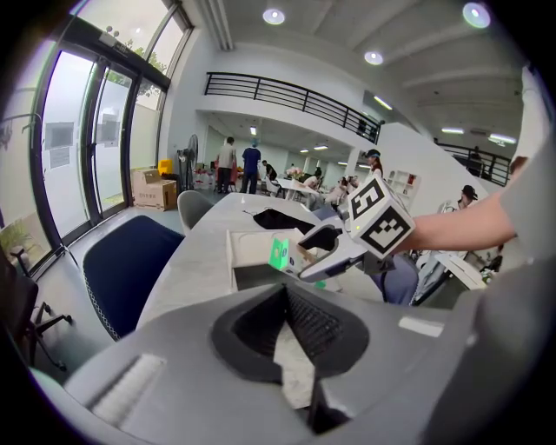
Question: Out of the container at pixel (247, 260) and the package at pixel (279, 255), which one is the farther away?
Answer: My answer is the container.

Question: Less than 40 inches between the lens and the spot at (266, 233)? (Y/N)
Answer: Y

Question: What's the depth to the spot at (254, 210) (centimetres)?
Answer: Estimated at 77.1 centimetres.

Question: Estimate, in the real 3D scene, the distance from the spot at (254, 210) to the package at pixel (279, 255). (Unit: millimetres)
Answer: Close to 570 millimetres.

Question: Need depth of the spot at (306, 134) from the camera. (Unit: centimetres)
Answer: Somewhere near 389.9 centimetres.

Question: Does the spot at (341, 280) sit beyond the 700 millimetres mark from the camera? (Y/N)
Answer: N

